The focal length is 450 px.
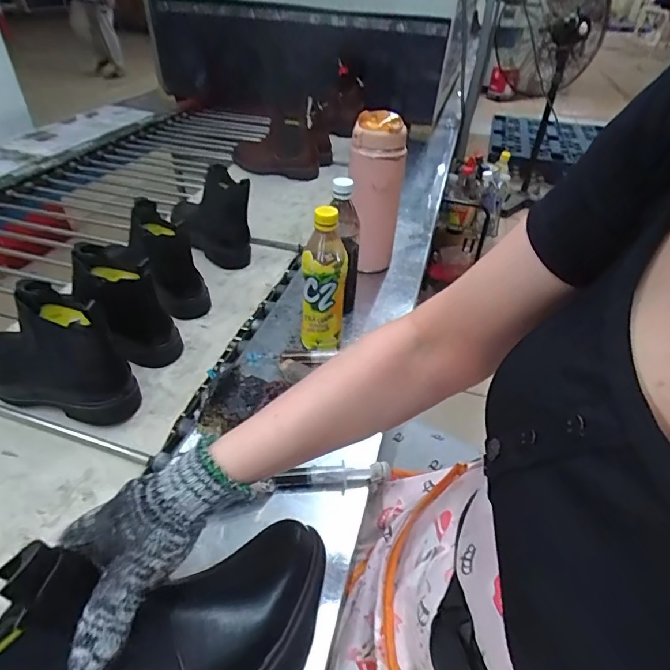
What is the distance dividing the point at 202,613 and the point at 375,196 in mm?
614

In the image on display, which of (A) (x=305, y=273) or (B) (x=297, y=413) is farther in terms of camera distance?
(A) (x=305, y=273)

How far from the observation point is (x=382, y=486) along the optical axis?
1.734 ft

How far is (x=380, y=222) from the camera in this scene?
0.772 metres

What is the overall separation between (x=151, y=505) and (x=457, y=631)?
0.214 metres

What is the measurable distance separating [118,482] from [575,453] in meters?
0.508

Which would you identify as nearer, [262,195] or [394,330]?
[394,330]

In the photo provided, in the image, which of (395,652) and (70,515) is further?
(70,515)

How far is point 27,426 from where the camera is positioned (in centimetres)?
59.2

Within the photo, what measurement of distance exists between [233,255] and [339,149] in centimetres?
70.6

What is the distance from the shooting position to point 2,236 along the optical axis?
0.959 m

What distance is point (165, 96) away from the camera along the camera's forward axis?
1644 millimetres

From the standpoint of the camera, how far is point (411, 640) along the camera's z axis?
311 mm

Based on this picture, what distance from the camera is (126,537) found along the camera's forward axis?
0.292 metres

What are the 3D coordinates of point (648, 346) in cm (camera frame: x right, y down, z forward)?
(13.5, 0.5, 19.4)

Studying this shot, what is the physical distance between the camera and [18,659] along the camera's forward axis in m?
0.261

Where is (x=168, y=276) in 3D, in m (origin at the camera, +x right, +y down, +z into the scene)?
(-0.263, -0.092, 0.712)

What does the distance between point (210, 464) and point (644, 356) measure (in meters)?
0.268

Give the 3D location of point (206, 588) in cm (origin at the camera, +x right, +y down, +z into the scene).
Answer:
(-9.9, 19.6, 34.8)

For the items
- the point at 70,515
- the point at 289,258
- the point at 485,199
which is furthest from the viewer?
the point at 485,199

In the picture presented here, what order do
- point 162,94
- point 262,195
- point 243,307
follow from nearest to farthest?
1. point 243,307
2. point 262,195
3. point 162,94

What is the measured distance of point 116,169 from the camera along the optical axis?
4.243 ft

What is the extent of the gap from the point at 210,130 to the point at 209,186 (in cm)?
81.2
